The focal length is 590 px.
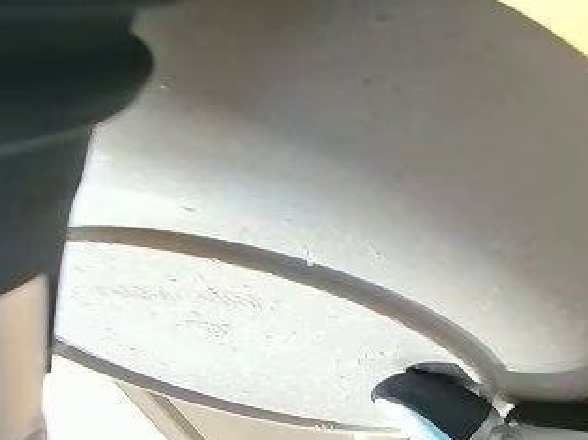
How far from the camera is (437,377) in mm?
150

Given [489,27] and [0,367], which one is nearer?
[0,367]

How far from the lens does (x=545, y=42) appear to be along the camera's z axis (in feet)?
0.342

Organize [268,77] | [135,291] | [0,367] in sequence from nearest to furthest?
[0,367]
[268,77]
[135,291]

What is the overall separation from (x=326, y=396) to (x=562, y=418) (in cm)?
7.0

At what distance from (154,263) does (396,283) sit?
0.165 ft

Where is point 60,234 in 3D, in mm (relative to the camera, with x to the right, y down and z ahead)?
(-27, 2, 68)

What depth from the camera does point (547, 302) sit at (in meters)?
0.122

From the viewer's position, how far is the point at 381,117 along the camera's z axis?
9.8cm

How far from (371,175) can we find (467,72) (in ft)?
0.076

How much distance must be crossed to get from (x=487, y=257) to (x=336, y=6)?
0.173ft

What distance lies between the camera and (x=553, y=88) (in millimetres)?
106

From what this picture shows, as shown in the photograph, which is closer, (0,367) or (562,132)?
(0,367)

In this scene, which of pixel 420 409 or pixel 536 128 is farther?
pixel 420 409

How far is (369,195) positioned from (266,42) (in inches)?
1.21

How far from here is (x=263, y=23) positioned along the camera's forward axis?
9.5 cm

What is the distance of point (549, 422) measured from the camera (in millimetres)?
153

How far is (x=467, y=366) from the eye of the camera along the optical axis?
141 mm

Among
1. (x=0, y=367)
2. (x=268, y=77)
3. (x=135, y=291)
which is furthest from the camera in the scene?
(x=135, y=291)

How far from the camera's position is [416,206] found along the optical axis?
10.4 cm

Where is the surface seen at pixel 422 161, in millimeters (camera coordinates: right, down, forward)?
(22, -10, 101)

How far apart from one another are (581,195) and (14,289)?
98mm

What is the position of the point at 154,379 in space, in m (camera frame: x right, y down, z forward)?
(-0.051, 0.058, 0.214)
